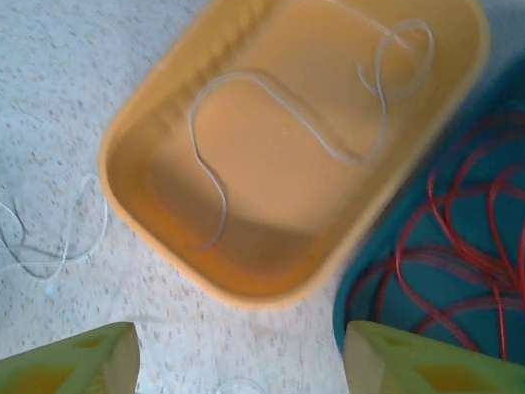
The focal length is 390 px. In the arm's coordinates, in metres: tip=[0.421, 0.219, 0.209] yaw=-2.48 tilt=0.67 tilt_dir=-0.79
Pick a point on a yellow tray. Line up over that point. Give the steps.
Yellow tray: pixel (299, 19)
Going straight down, the gripper lands at: (262, 306)
Error right in the picture: about 0.032 m
Error up in the picture: about 0.217 m
Picture right, in the arm's axes = (cos(yaw), sin(yaw)) = (cos(-2.48), sin(-2.48)) = (-0.789, -0.614)
Picture up, in the arm's axes = (-sin(yaw), cos(yaw)) = (0.614, -0.789)
Move = error right * picture right + error up * picture up = 0.032 * (-0.789, -0.614) + 0.217 * (0.614, -0.789) = (0.108, -0.191) m
Goal = tip + move = (0.421, 0.219) + (0.108, -0.191) = (0.529, 0.028) m
Distance to move = sqrt(0.108^2 + (-0.191)^2) = 0.219 m
Lined up to begin with (within 0.02 m)? 0.219 >= 0.02, so no
